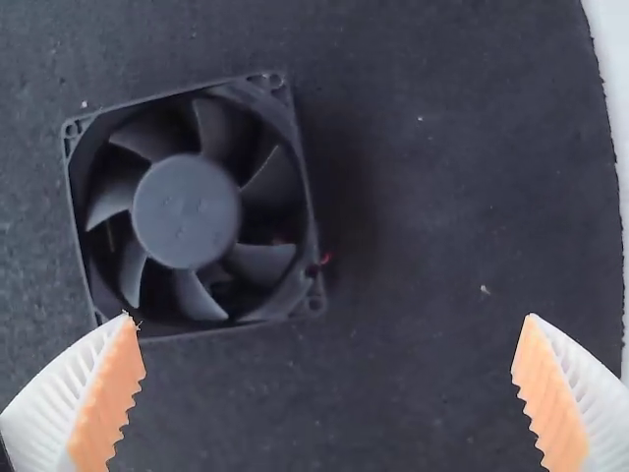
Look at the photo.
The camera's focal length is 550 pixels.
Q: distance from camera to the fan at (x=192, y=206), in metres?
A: 0.195 metres
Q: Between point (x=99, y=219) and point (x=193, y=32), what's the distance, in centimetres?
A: 9.1 centimetres
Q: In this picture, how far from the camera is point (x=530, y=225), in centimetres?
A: 22.8 centimetres
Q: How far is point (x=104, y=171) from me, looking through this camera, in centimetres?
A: 19.8 centimetres
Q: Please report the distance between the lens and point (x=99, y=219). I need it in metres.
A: 0.198 metres
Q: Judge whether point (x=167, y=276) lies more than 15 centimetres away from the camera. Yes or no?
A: Yes
